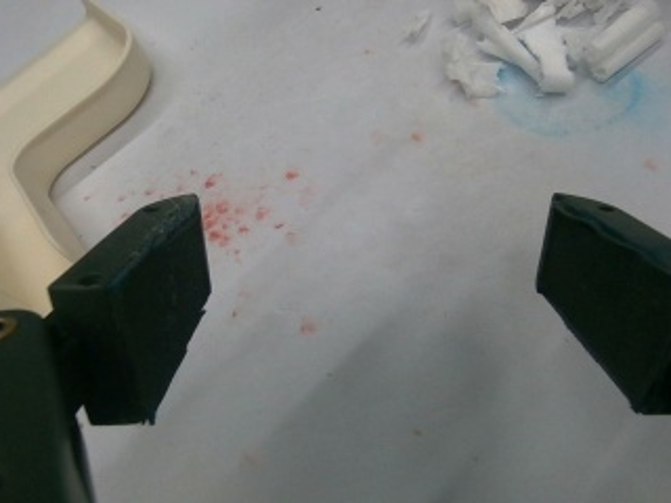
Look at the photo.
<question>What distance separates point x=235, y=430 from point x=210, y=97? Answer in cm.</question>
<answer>about 13.9 centimeters</answer>
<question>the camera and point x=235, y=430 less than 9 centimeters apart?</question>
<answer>no</answer>
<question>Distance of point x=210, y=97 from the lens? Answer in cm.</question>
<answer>about 19.7 centimeters</answer>
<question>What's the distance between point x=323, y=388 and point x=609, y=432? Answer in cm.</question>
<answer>about 6.9 centimeters</answer>
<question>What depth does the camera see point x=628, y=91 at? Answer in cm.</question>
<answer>about 14.2 centimeters</answer>
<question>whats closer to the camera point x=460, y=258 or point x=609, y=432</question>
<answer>point x=609, y=432</answer>
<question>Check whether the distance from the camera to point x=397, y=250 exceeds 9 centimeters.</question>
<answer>yes</answer>
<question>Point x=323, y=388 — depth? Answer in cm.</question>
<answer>about 12.2 centimeters</answer>
